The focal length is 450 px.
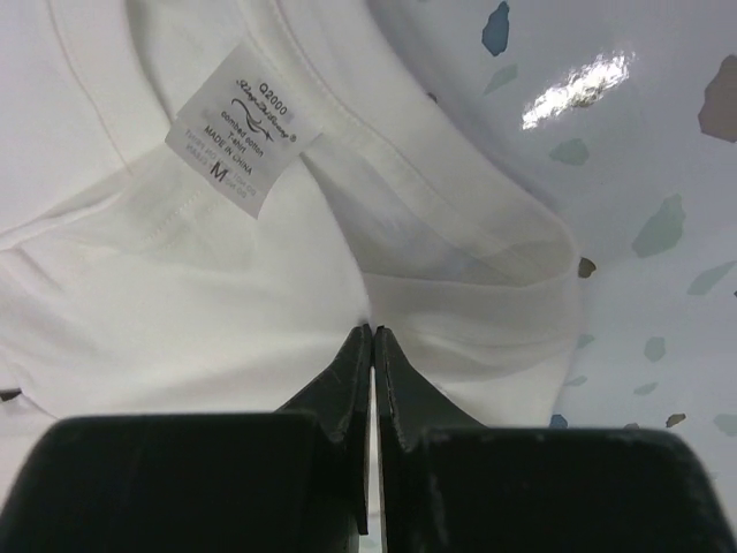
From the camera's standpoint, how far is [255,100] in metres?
0.124

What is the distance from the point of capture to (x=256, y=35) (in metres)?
0.117

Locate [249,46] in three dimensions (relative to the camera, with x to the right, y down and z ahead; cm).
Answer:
(-3.4, -6.3, 11.9)

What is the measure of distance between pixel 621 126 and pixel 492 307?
6.4 centimetres

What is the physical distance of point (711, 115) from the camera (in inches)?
4.39

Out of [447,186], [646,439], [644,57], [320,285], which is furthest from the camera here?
[320,285]

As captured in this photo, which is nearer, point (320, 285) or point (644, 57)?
point (644, 57)

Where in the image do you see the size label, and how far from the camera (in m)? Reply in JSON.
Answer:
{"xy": [240, 129], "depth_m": 0.128}

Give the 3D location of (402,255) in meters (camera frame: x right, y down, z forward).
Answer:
(0.008, -0.009, 0.145)

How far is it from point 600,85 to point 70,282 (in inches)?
7.50

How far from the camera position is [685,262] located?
0.441ft

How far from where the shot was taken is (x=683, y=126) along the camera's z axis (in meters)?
0.114

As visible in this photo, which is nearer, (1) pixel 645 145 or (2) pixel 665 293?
(1) pixel 645 145

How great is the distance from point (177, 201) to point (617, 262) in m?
0.140

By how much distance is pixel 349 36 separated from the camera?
113 mm

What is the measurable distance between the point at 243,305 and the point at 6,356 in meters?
0.127

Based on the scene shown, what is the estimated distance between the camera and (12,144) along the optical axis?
0.472ft

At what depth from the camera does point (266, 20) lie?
0.375ft
